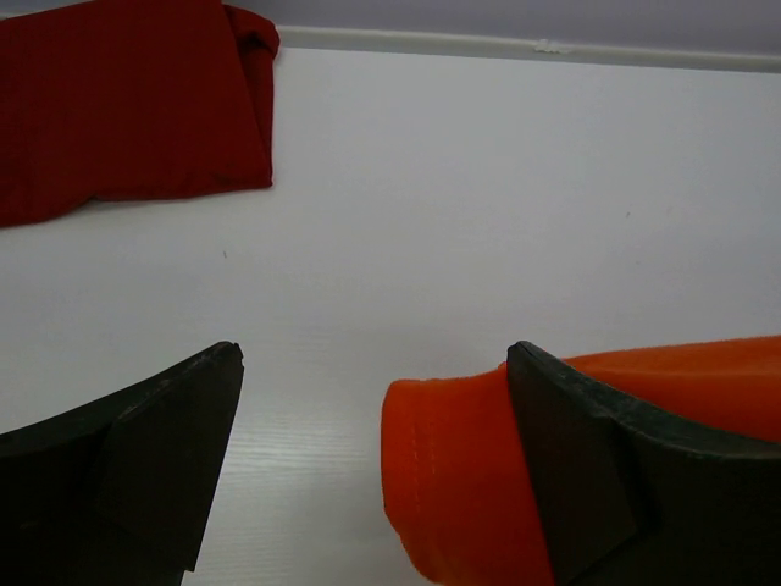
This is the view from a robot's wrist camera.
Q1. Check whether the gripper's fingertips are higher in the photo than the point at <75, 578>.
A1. Yes.

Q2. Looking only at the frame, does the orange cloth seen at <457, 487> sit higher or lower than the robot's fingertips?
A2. In the frame, the orange cloth seen at <457, 487> appears lower than the robot's fingertips.

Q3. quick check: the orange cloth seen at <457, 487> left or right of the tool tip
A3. Right, that's it.

